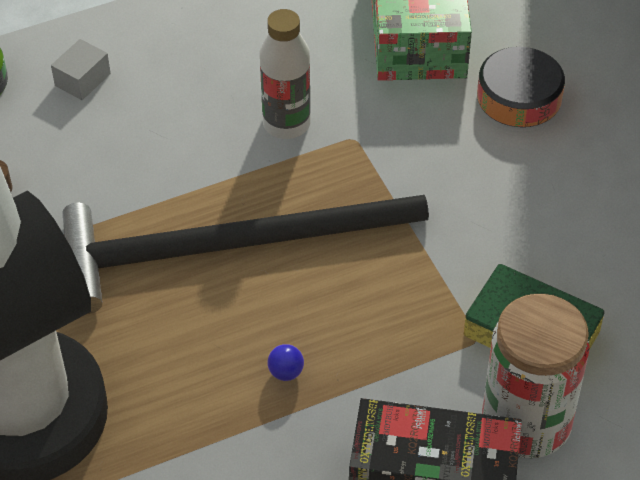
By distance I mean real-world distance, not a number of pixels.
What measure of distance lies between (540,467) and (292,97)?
432mm

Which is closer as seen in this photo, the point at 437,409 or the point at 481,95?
the point at 437,409

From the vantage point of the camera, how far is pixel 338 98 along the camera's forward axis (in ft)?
5.278

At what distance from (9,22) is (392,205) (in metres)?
1.455

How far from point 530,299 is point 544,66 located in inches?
14.99

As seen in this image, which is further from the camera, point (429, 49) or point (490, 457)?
point (429, 49)

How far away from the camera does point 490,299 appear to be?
4.637 feet

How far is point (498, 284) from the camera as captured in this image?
1423 mm

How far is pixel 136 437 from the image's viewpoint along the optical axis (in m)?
1.365

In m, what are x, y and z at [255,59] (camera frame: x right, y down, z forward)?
(-0.066, -0.185, 1.643)

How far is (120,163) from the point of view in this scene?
155.7cm

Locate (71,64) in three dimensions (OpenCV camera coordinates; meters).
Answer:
(-0.248, -0.175, 1.598)

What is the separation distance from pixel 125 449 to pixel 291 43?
408mm

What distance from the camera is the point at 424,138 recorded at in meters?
1.575

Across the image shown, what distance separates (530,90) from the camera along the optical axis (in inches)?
61.67

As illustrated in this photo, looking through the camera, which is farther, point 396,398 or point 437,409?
point 396,398

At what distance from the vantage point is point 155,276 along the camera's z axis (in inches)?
57.91

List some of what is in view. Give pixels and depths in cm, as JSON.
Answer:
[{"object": "jar", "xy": [537, 370], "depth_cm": 124.6}, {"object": "can", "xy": [520, 86], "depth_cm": 157.0}]
